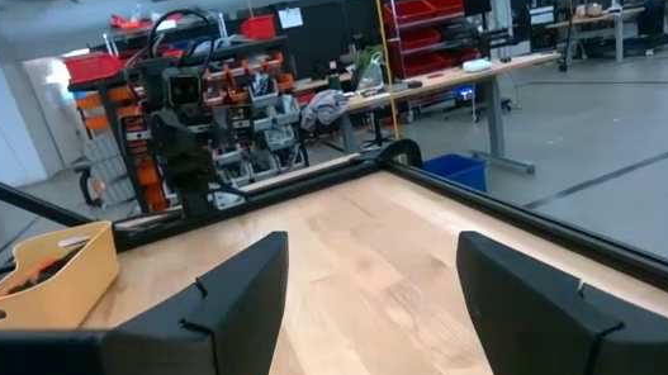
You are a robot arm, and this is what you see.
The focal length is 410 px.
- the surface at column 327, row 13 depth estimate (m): 4.30
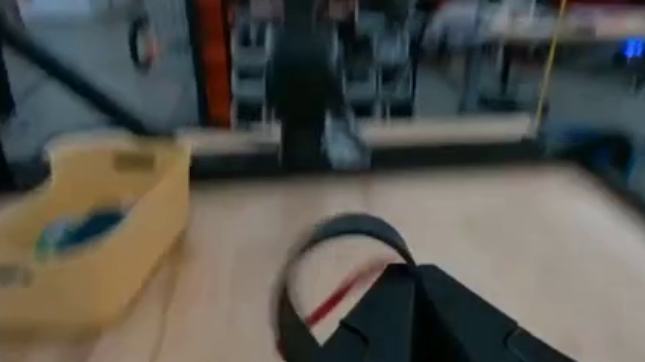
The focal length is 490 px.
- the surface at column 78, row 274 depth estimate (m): 0.35
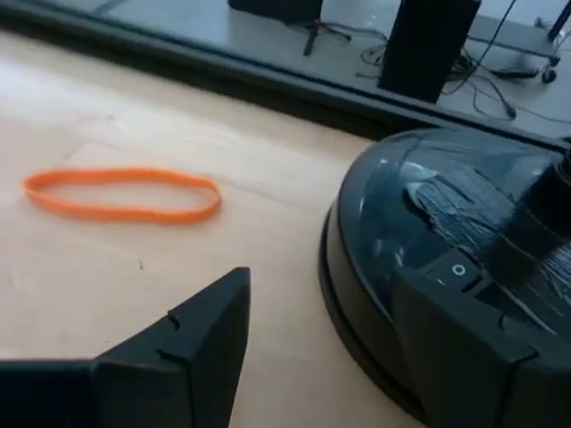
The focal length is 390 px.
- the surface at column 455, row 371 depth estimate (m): 0.07
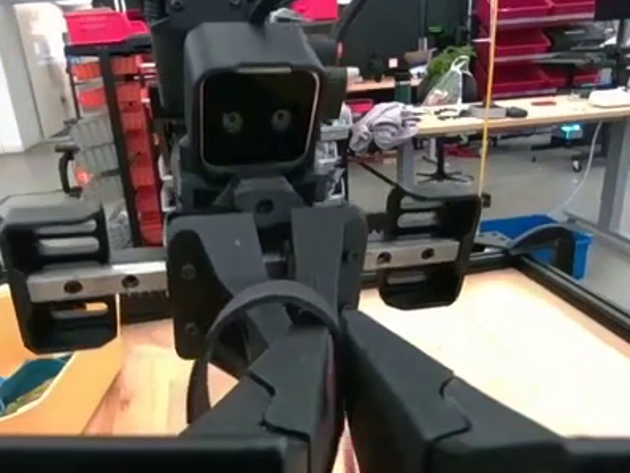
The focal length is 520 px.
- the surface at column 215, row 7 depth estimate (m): 0.22
